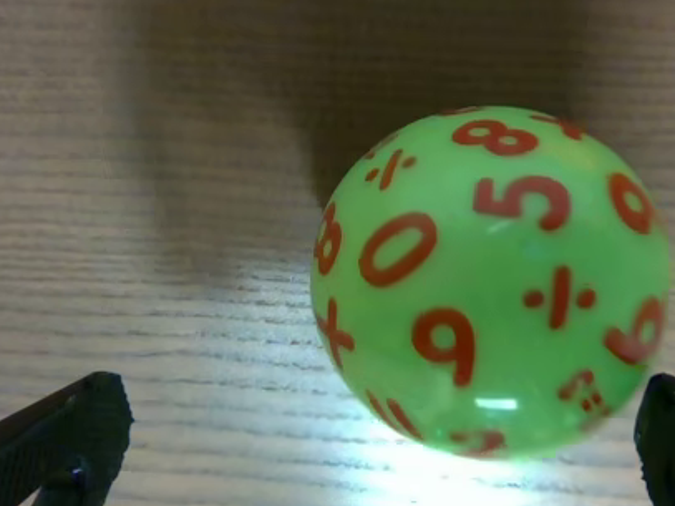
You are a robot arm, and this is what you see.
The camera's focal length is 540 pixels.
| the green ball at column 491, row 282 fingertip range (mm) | 36 |
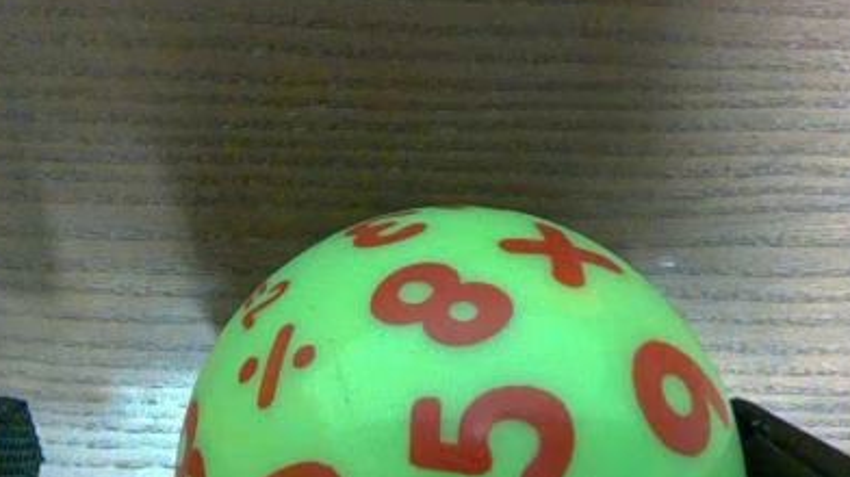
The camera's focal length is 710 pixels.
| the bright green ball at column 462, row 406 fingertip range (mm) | 34 |
